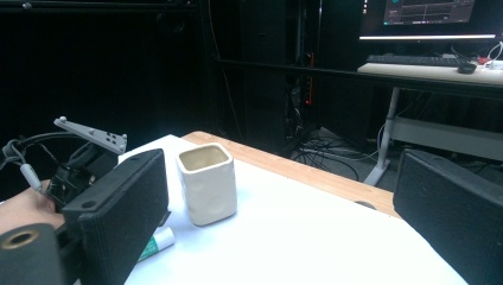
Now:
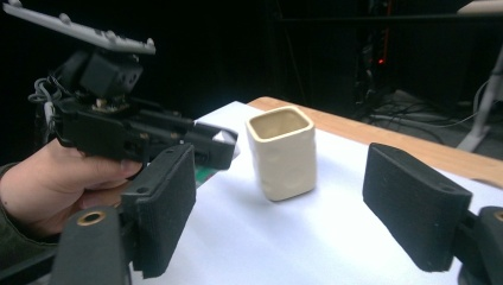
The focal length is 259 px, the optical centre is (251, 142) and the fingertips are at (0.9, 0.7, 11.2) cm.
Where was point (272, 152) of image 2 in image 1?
[197, 182]
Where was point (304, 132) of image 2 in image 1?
[224, 165]
